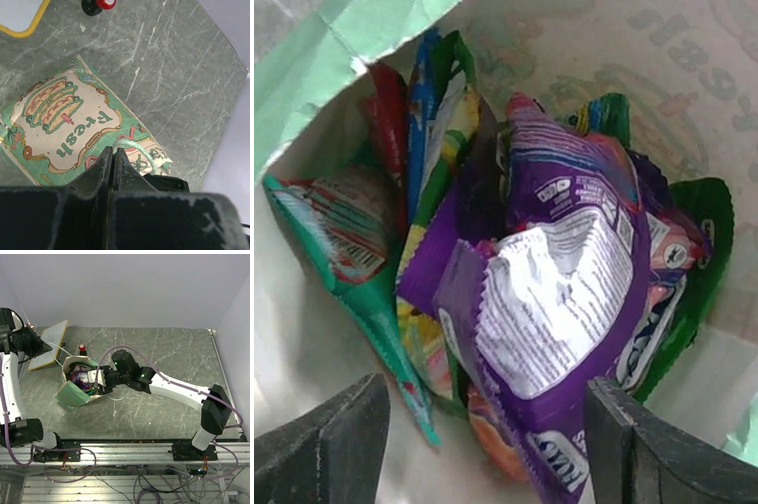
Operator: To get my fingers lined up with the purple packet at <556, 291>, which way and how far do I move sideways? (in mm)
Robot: right by 20 millimetres
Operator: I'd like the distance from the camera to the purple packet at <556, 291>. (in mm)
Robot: 180 millimetres
